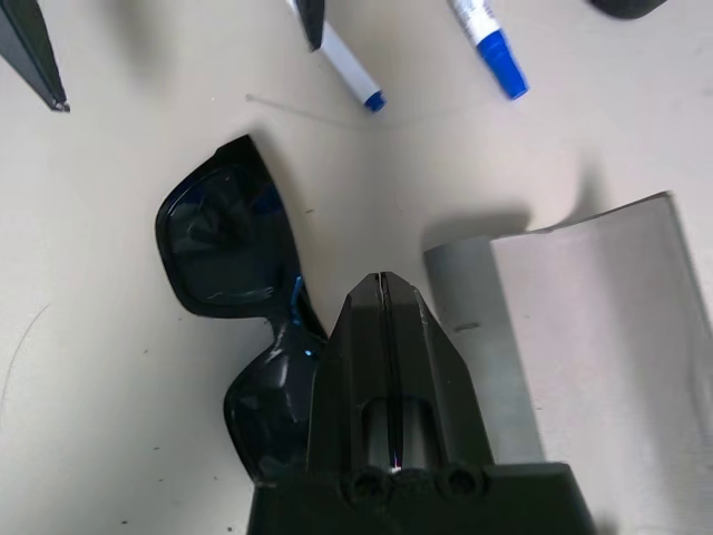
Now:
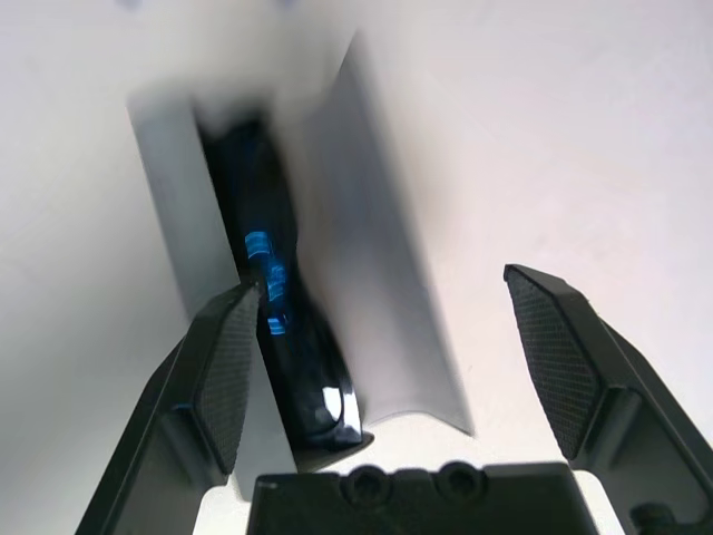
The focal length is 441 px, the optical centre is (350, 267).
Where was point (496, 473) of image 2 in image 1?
on the gripper
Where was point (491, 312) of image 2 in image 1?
out of view
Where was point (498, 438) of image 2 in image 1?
out of view
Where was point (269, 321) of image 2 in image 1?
hidden
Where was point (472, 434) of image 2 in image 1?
out of view
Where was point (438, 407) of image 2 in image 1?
out of view
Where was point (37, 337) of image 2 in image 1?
hidden
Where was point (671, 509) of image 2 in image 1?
on the gripper
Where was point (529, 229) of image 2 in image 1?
out of view
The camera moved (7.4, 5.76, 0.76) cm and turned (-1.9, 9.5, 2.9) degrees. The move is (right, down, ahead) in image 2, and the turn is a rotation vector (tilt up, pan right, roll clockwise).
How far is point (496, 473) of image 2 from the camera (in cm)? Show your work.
In image 1: it moves with the camera, so can't triangulate
Depth by eye ≈ 6.4 cm
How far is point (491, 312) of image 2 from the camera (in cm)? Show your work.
In image 1: out of view, so can't triangulate
Depth by eye ≈ 23.1 cm
